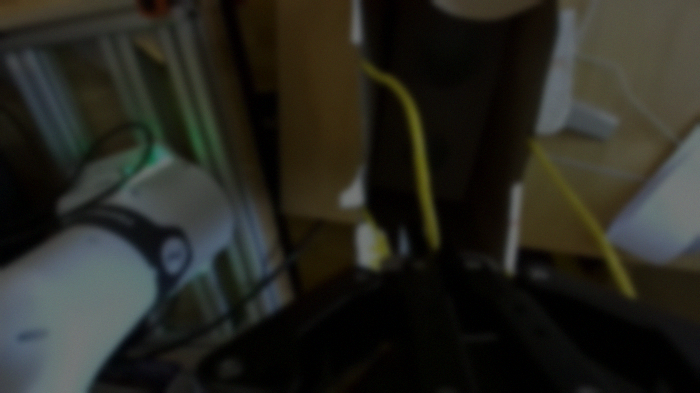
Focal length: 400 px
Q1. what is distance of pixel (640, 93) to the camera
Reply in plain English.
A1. By my estimate, pixel (640, 93) is 471 mm from the camera.

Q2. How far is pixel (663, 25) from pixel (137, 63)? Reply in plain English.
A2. The straight-line distance between pixel (663, 25) and pixel (137, 63) is 585 mm.

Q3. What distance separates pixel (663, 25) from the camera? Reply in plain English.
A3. The estimated depth of pixel (663, 25) from the camera is 438 mm.

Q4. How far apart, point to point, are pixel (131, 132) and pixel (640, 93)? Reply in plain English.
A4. The distance separating pixel (131, 132) and pixel (640, 93) is roughly 616 mm.

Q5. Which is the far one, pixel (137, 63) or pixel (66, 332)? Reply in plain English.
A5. As for pixel (137, 63) and pixel (66, 332), the farther away is pixel (137, 63).

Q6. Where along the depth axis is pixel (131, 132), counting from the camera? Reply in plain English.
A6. By my estimate, pixel (131, 132) is 503 mm from the camera.

